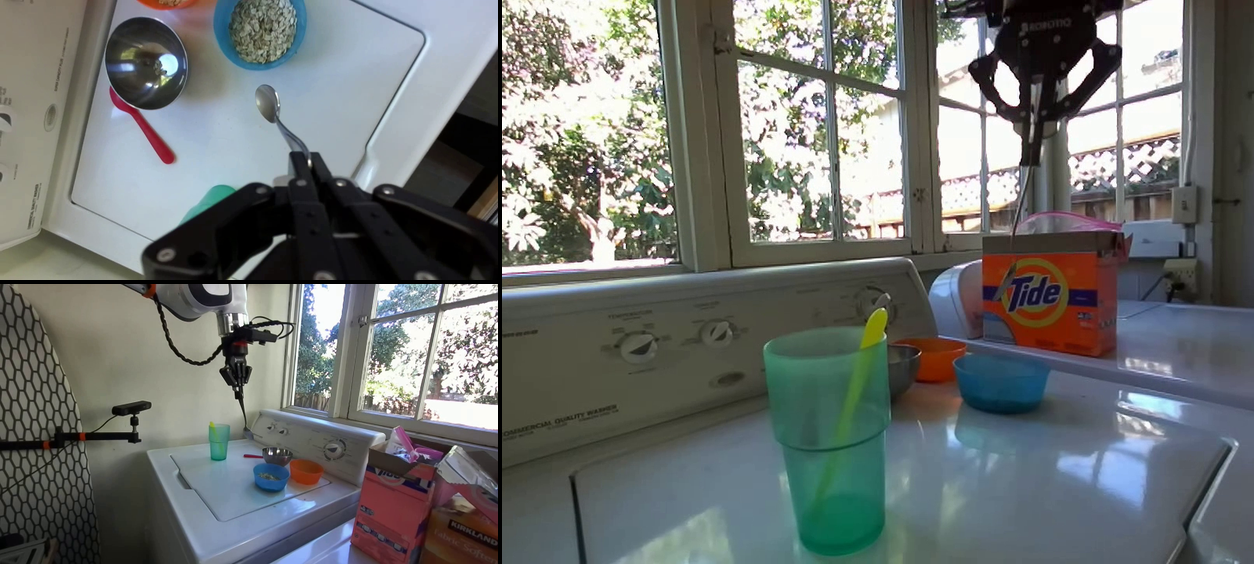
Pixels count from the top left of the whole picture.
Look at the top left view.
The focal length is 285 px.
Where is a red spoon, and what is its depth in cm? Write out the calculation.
Position in the image: (152, 136)
Endpoints: (109, 87), (173, 162)
Span in the image = √((173 − 109)² + (162 − 87)²) = 99 px
Physical span ≈ 15.4 cm
Depth = focal length × physical span ÷ span in the image = 285 × 15.4 ÷ 99 = 44.3 cm
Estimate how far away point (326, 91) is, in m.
0.420
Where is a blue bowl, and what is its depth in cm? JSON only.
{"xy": [220, 36], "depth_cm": 38.4}
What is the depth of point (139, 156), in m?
0.485
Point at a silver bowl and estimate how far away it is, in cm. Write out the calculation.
Position in the image: (126, 87)
Endpoints: (139, 17), (154, 109)
Span in the image = √((154 − 139)² + (109 − 17)²) = 93 px
Physical span ≈ 12.1 cm
Depth = focal length × physical span ÷ span in the image = 285 × 12.1 ÷ 93 = 37.1 cm
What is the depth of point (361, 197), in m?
0.116
